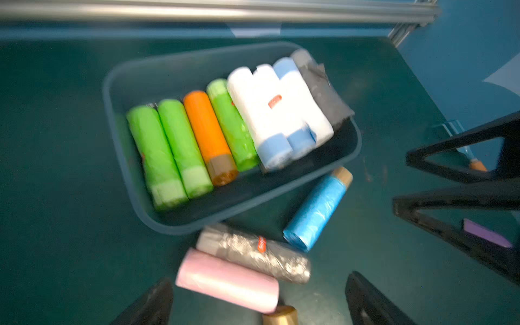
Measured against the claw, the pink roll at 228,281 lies left.
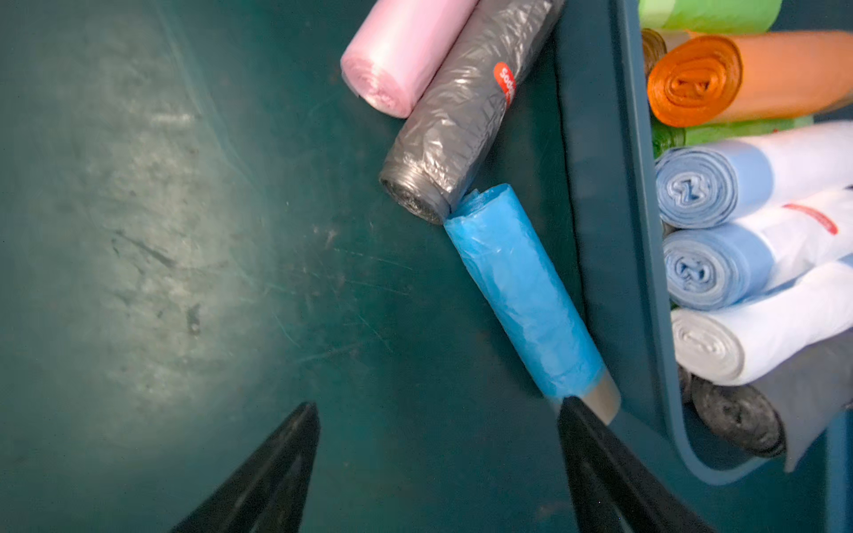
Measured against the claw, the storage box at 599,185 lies right.
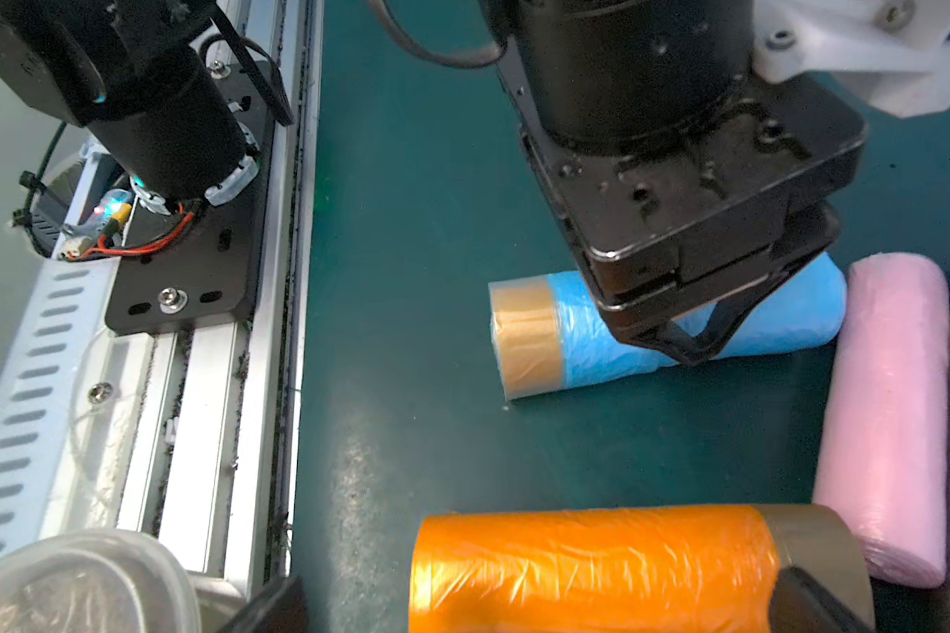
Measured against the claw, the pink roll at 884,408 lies right.
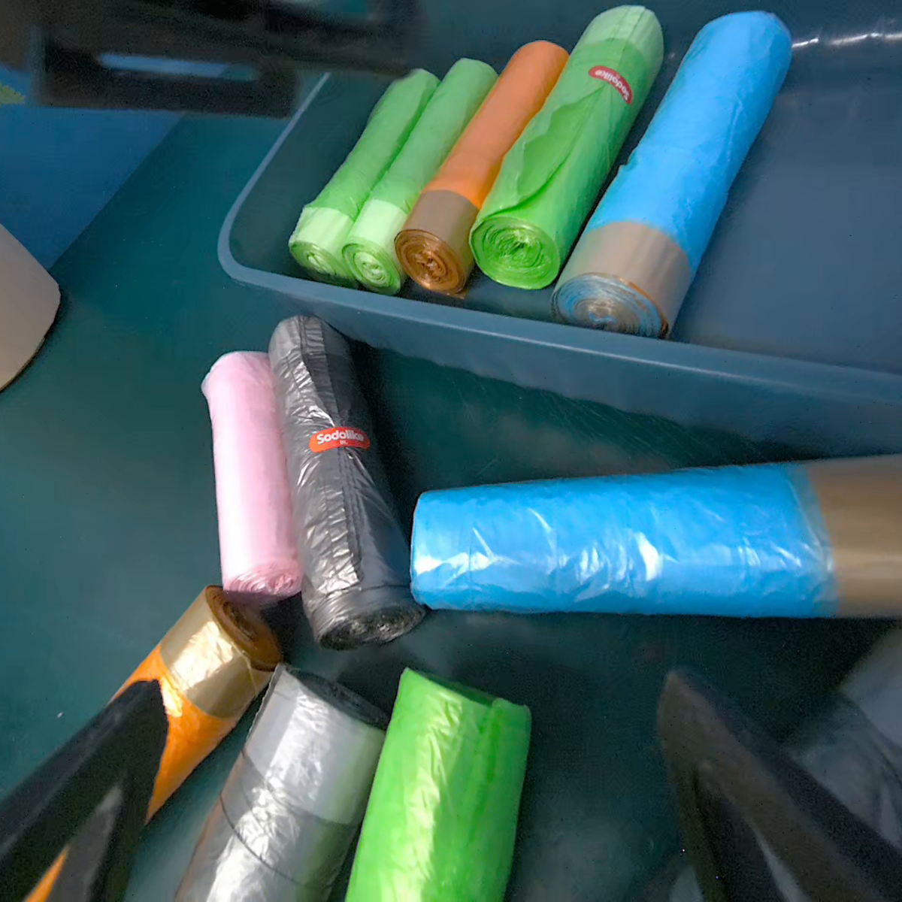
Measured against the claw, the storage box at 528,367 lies right.
